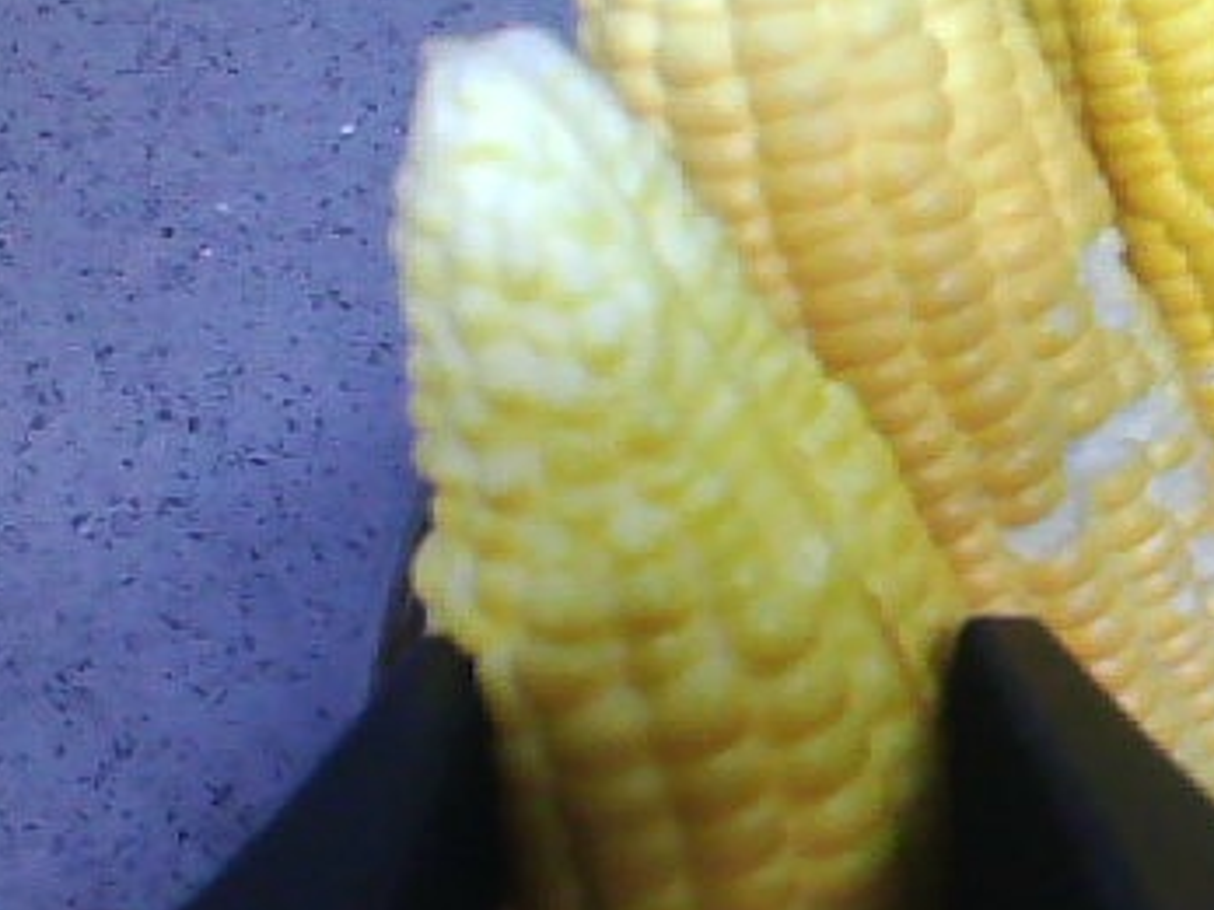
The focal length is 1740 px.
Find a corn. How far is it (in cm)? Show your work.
Location: (701, 596)
Endpoints: (465, 650), (960, 609)
Size in pixels = √((960 - 465)² + (650 - 609)²) = 497 px
Real size ≈ 3.3 cm
Depth = focal length × real size / size in pixels = 1740 × 3.3 / 497 = 11.6 cm
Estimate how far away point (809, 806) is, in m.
0.109
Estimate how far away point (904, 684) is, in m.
0.113
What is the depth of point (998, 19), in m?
0.148
